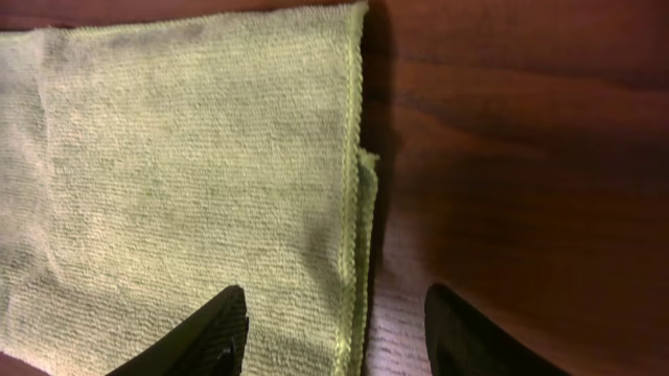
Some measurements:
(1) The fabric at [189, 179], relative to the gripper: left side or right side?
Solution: left
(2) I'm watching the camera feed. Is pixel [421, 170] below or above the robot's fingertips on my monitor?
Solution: above
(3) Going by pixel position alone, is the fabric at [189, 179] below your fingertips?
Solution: no
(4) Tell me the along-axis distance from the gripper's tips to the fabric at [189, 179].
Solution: 5.1cm
